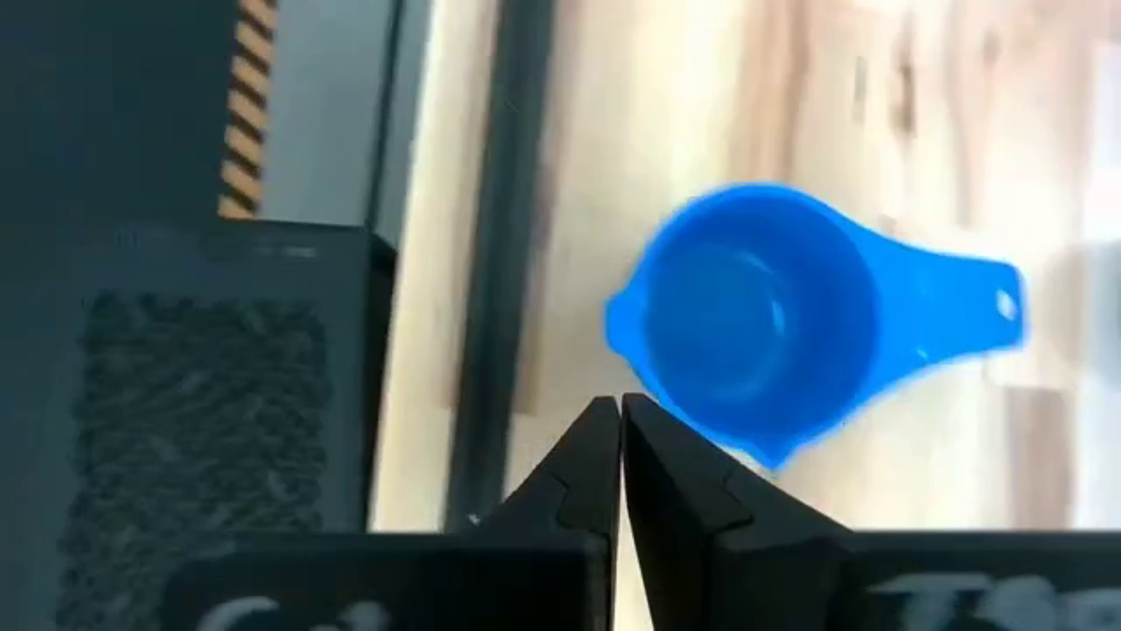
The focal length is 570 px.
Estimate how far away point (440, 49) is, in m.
0.204
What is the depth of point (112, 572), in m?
0.445
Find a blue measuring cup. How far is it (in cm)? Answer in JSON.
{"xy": [780, 312], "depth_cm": 20.5}
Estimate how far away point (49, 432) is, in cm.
45.0
